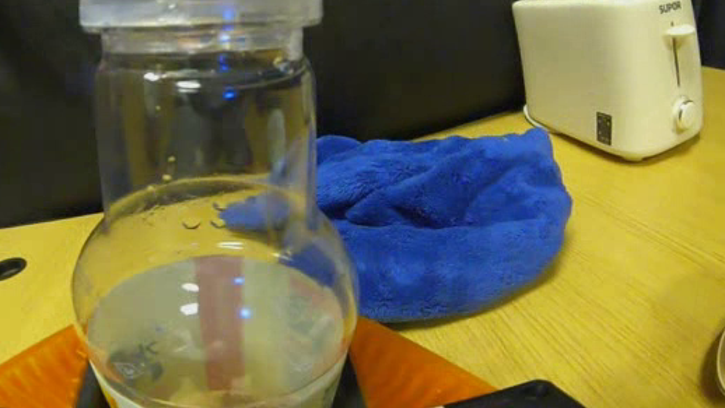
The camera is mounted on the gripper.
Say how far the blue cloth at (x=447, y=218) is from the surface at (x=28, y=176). Around 452 mm, point to point.
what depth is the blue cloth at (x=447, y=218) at 279 mm from the camera.
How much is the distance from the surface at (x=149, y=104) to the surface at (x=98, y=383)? Estimated: 81 mm.
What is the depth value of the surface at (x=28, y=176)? That's 411 mm.
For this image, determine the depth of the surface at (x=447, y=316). Depth: 253 mm.
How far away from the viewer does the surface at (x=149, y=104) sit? I'd estimate 67 mm.
